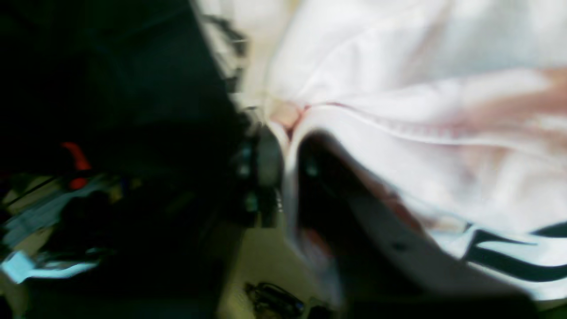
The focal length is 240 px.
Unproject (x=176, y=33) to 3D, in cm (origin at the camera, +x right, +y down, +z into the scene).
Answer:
(-8.8, -10.4, 19.9)

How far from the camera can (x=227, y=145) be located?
0.241 meters

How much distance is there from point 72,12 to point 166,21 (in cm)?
13.5

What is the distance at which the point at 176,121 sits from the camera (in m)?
0.257

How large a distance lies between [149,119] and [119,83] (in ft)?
0.161

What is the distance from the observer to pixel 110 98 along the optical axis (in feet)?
0.958

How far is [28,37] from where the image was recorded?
0.301m

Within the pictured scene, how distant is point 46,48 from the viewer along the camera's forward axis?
297 mm

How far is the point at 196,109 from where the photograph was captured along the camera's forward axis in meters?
0.234

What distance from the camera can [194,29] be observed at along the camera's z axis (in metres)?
0.190

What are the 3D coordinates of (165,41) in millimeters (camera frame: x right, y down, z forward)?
(-103, -102, 208)

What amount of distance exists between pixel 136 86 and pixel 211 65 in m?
0.113

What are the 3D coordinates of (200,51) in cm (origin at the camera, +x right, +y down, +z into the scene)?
(-6.8, -8.8, 19.7)

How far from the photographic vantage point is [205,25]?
7.24 inches

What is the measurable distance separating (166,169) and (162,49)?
0.159 metres

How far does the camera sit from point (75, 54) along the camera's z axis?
278mm
